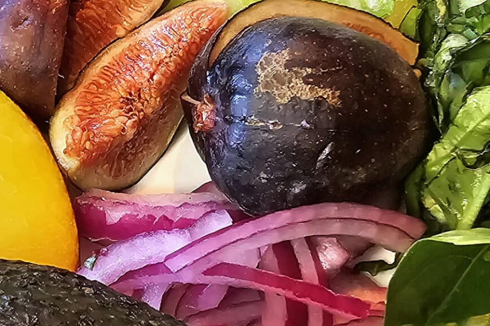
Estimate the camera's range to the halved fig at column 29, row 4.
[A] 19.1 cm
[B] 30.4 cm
[B]
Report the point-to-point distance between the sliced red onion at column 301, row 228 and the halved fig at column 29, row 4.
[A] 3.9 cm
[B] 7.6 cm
[B]
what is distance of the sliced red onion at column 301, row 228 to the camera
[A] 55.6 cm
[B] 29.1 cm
[B]
